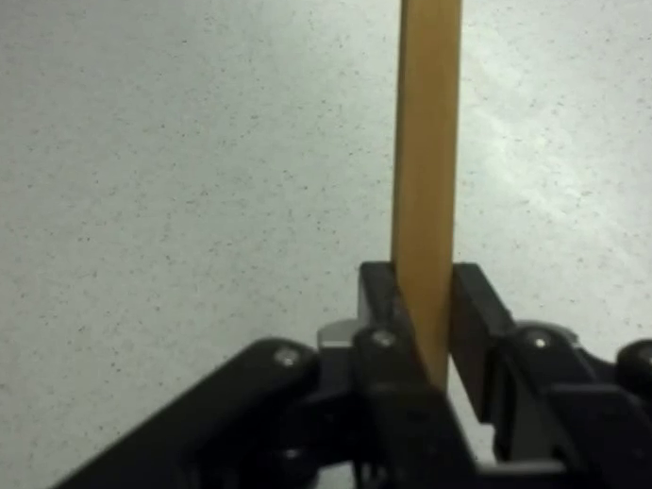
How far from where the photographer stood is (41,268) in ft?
1.20

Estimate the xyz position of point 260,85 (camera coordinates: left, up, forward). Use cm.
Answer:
(3.7, 9.0, 38.7)

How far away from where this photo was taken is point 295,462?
0.12 meters

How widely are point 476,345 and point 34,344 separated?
27.5cm

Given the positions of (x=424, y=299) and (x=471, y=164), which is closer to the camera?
(x=424, y=299)

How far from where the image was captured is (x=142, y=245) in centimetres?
36.1

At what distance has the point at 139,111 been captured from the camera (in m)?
0.40

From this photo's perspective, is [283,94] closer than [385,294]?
No

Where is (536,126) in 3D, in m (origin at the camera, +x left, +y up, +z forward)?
(-0.104, 0.059, 0.348)

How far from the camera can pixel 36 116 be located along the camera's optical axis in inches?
16.03

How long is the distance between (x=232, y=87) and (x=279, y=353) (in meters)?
0.29

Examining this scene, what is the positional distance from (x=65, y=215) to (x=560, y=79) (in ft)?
0.89

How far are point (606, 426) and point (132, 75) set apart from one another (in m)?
0.37

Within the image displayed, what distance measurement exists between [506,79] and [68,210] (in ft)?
0.81

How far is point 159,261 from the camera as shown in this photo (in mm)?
355

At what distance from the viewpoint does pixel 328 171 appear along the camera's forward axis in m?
0.36

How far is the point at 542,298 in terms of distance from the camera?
316 millimetres

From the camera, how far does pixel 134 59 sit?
410 millimetres

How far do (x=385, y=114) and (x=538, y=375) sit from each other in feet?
0.87

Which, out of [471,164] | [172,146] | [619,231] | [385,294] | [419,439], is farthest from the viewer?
[172,146]

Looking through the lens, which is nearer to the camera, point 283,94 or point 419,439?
point 419,439

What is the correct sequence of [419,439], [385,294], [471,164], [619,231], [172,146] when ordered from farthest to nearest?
[172,146] > [471,164] > [619,231] > [385,294] > [419,439]

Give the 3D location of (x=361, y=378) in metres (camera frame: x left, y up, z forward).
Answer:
(-0.006, -0.022, 0.116)
